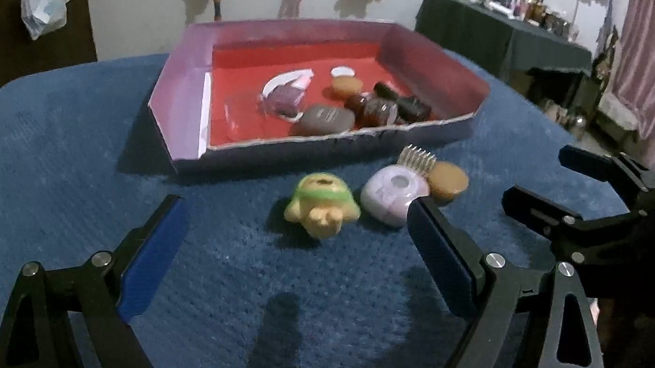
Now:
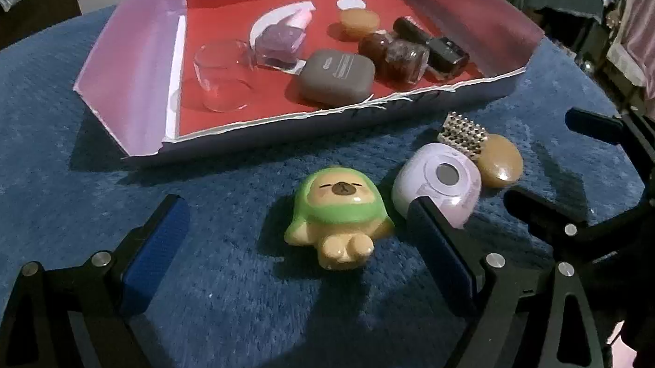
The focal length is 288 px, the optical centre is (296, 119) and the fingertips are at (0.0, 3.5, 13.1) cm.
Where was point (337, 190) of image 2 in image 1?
[320, 182]
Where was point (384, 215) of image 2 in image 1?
[352, 201]
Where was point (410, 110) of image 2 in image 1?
[377, 144]
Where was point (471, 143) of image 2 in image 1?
[422, 165]
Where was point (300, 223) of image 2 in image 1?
[295, 202]
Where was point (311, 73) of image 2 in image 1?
[307, 119]
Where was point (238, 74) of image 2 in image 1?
[253, 119]
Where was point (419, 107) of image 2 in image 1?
[383, 142]
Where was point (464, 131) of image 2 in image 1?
[416, 157]
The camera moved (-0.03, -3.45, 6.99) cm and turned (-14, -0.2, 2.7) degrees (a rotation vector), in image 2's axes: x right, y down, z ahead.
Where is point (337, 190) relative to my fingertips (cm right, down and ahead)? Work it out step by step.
Same point in image 1: (320, 182)
Lens distortion: small
With the camera's turn undone = (320, 182) rotated by (14, 0.2, -2.7) degrees = (322, 109)
Disparity in y = 109 - 190 = -81 px
Pixels from centre = 109 - 119 = -10 px
Depth = (focal length × move down - pixels from centre × move ahead) / disparity = (288 × (-3.45) - (-10) × 6.99) / (-81) = (-993.6 - (-69.9)) / (-81) = -923.7 / (-81) = 11.4 cm
Right of the camera = (x - centre x) × depth / focal length = (337 - 296) × 11.4 / 288 = 1.6 cm
Down from the camera = (y - centre y) × depth / focal length = (190 - 119) × 11.4 / 288 = 2.8 cm
Offset = (right, down, depth) - fingertips = (1.6, 2.8, 11.4) - (0.0, 3.5, 13.1) = (1.6, -0.7, -1.7) cm
Between the fingers? maybe
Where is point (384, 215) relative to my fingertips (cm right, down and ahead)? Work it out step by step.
Same point in image 1: (352, 201)
Lens distortion: small
With the camera's turn undone = (352, 201) rotated by (14, 0.2, -2.7) degrees = (353, 126)
Disparity in y = 126 - 215 = -89 px
Pixels from centre = 126 - 119 = 7 px
Depth = (focal length × move down - pixels from centre × move ahead) / disparity = (288 × (-3.45) - 7 × 6.99) / (-89) = (-993.6 - 48.93) / (-89) = -1042.53 / (-89) = 11.7 cm
Right of the camera ≈ 3.9 cm
Down from the camera ≈ 4.2 cm
Offset = (right, down, depth) - fingertips = (3.9, 4.2, 11.7) - (0.0, 3.5, 13.1) = (3.9, 0.7, -1.4) cm
Between the fingers? maybe
